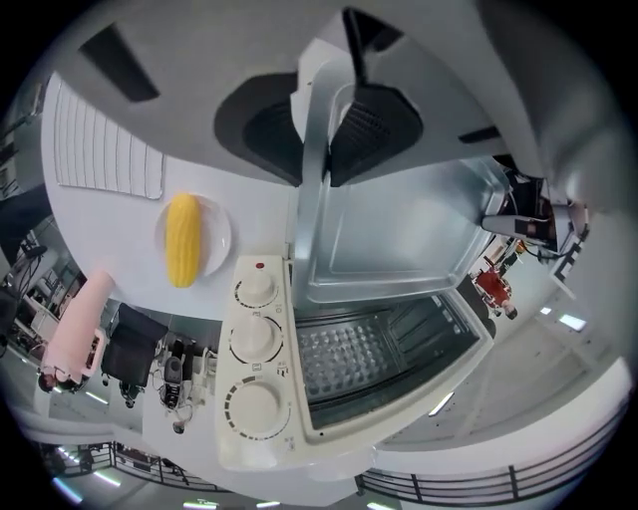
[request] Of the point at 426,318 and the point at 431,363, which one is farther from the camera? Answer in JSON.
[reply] {"value": "point at 426,318"}
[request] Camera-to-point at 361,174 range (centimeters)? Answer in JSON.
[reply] {"value_cm": 8.3}
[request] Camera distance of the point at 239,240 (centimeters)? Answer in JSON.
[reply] {"value_cm": 22.1}
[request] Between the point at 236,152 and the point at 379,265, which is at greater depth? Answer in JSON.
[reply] {"value": "point at 379,265"}
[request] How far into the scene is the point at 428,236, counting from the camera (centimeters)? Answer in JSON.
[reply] {"value_cm": 15.4}
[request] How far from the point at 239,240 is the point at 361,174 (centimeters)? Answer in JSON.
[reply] {"value_cm": 20.6}
